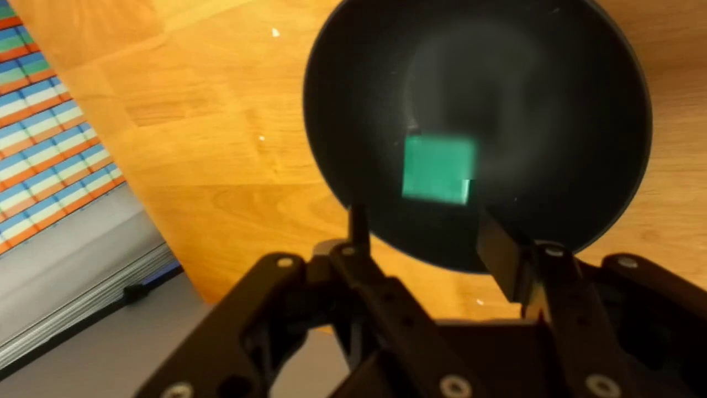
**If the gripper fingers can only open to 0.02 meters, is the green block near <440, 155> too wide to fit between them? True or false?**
true

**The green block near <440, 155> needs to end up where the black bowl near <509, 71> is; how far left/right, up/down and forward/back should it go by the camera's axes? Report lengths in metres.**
0.031 meters right, 0.044 meters up, 0.044 meters back

